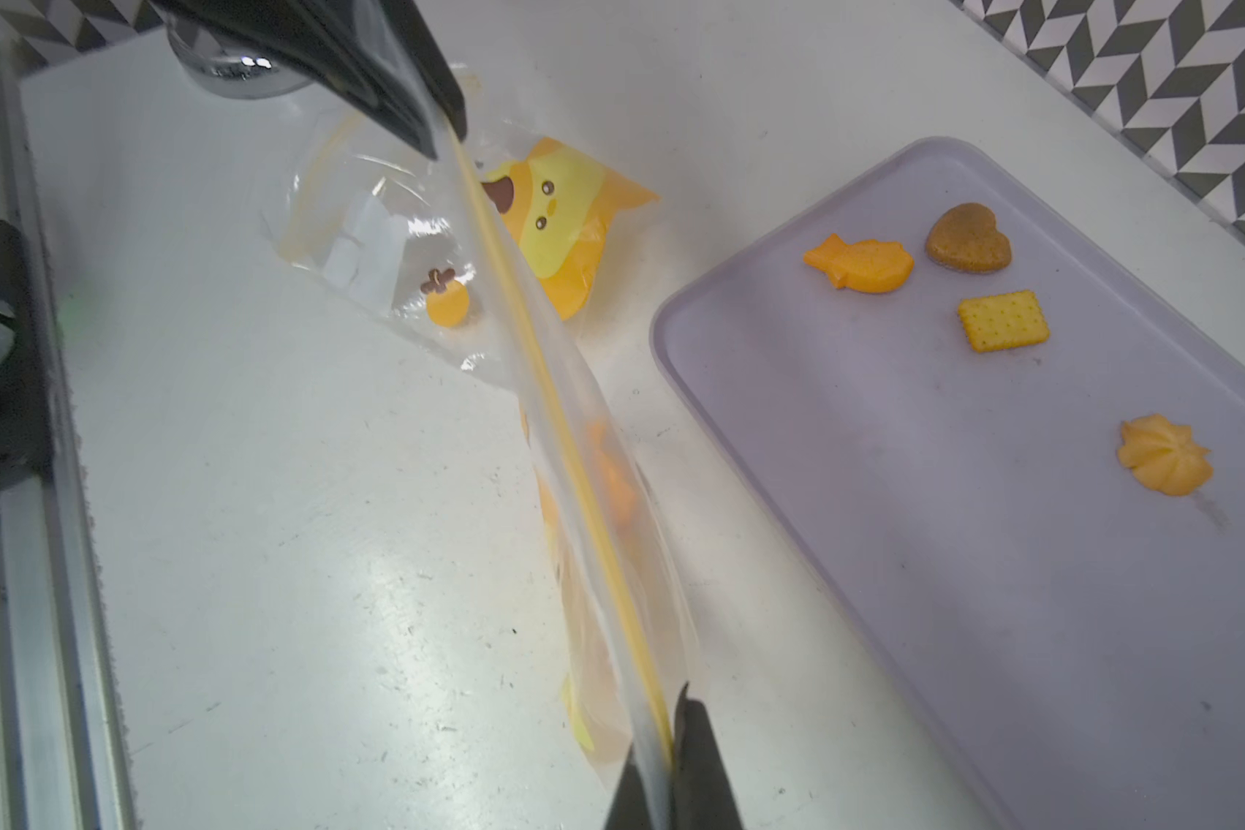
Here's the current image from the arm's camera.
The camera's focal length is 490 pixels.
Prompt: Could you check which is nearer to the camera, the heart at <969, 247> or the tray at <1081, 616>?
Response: Should be the tray.

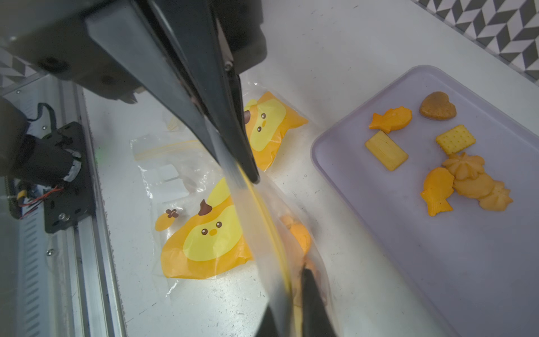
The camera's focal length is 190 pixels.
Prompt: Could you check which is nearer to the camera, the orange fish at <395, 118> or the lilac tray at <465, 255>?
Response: Should be the lilac tray.

